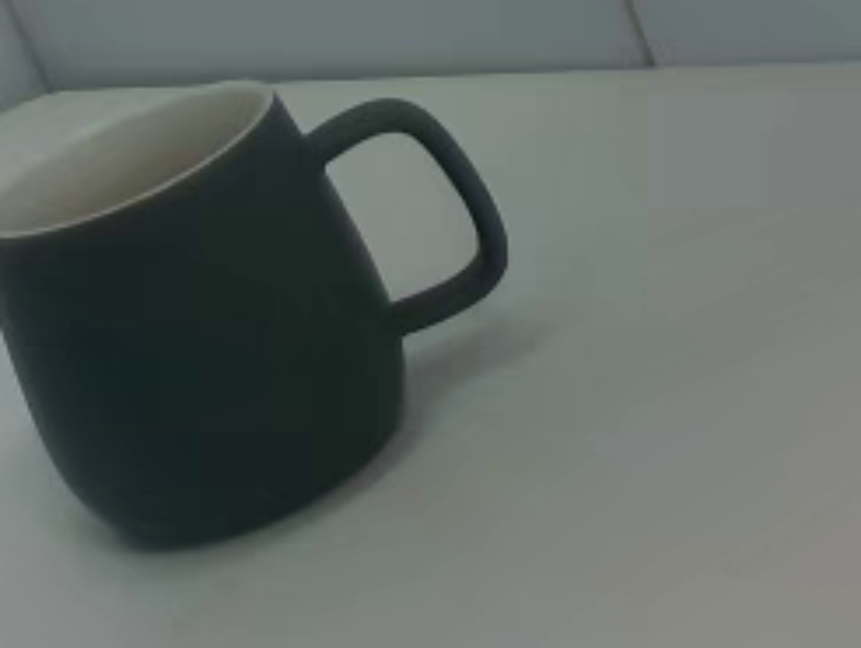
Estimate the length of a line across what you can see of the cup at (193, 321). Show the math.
True size ≈ 13.1 cm
Opposite edges: (26, 391), (488, 198)
Size in pixels = √((488 - 26)² + (391 - 198)²) = 501 px
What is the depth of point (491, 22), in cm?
71.9
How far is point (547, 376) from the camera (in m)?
0.512
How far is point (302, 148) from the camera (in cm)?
50.2
